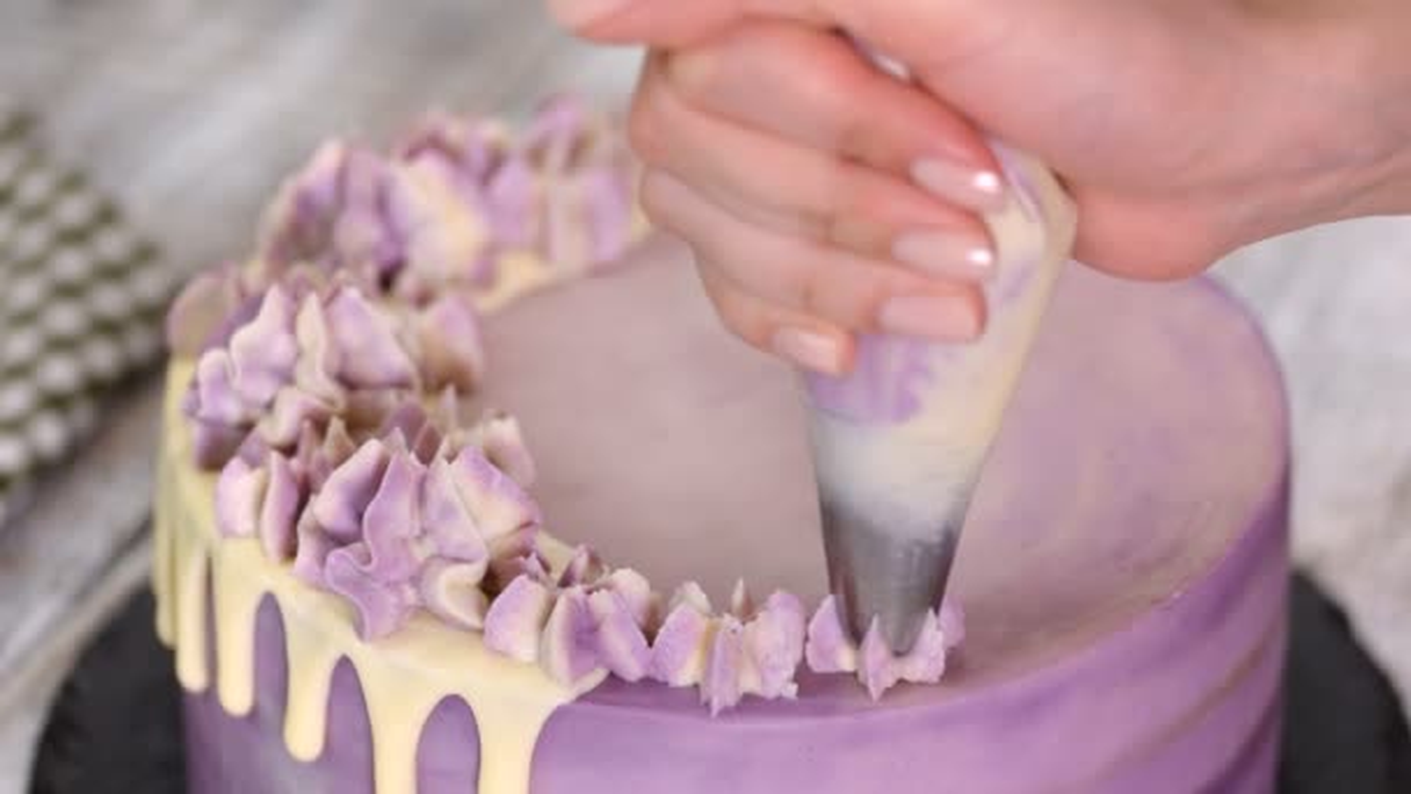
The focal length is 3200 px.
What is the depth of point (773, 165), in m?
0.502
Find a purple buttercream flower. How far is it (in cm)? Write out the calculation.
Location: (878, 651)
Endpoints: (808, 648), (954, 646)
Size in the image = √((954 - 808)² + (648 - 646)²) = 146 px
Real size ≈ 2.5 cm
Depth = focal length × real size / size in the image = 3200 × 2.5 / 146 = 54.8 cm
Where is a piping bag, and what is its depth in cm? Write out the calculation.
Location: (929, 426)
Endpoints: (845, 621), (1045, 170)
Size in the image = √((1045 - 845)² + (621 - 170)²) = 493 px
Real size ≈ 8.2 cm
Depth = focal length × real size / size in the image = 3200 × 8.2 / 493 = 53.2 cm
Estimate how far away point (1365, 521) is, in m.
0.803
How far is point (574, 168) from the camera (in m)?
0.719
